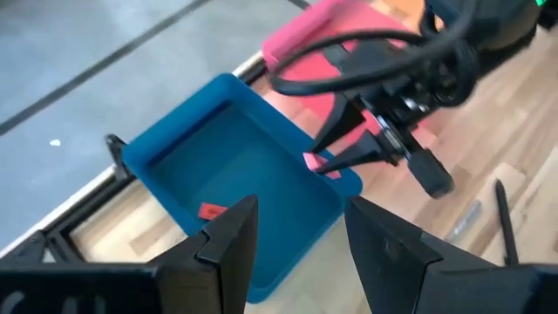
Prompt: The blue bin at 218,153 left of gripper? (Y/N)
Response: Y

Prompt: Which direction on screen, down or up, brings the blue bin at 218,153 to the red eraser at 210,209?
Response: down

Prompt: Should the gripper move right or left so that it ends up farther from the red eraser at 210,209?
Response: right

